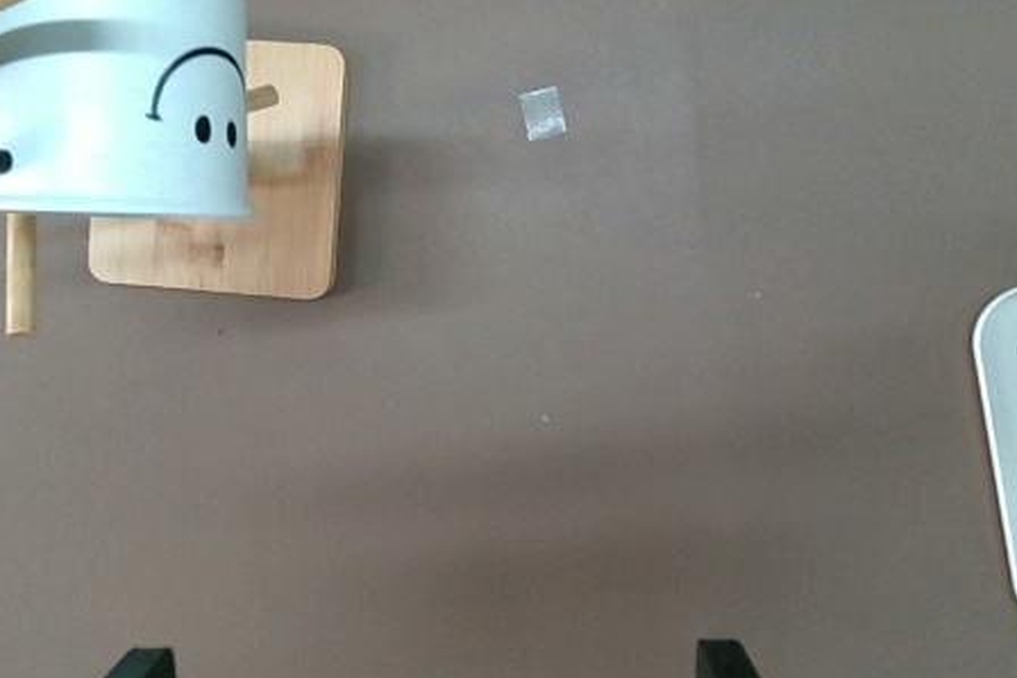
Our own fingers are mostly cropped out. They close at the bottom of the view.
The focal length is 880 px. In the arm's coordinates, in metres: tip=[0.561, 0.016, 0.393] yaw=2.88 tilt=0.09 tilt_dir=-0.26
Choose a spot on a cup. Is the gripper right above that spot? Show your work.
Cup: at (116, 85)
Going straight down, the gripper lands at: (537, 374)
Gap right in the image ≈ -0.103 m
Gap up in the image ≈ 0.127 m
Image right, in the arm's axes = (cos(yaw), sin(yaw)) = (cos(2.88), sin(2.88)) = (-0.966, 0.259)
Image up, in the arm's axes = (-sin(yaw), cos(yaw)) = (-0.259, -0.966)
Move = gap right * image right + gap up * image up = -0.103 * (-0.966, 0.259) + 0.127 * (-0.259, -0.966) = (0.067, -0.149) m
Target = tip + move = (0.561, 0.016) + (0.067, -0.149) = (0.628, -0.133) m
Distance to move = sqrt(0.067^2 + (-0.149)^2) = 0.163 m
Lined up (within 0.02 m)? 0.163 >= 0.02, so no
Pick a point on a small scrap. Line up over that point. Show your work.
Small scrap: at (545, 116)
Going straight down, the gripper lands at: (537, 374)
Gap right in the image ≈ 0.008 m
Gap up in the image ≈ 0.162 m
Image right, in the arm's axes = (cos(yaw), sin(yaw)) = (cos(2.88), sin(2.88)) = (-0.966, 0.259)
Image up, in the arm's axes = (-sin(yaw), cos(yaw)) = (-0.259, -0.966)
Move = gap right * image right + gap up * image up = 0.008 * (-0.966, 0.259) + 0.162 * (-0.259, -0.966) = (-0.050, -0.154) m
Target = tip + move = (0.561, 0.016) + (-0.050, -0.154) = (0.511, -0.138) m
Distance to move = sqrt((-0.050)^2 + (-0.154)^2) = 0.162 m
Lined up already (within 0.02 m)? 0.162 >= 0.02, so no
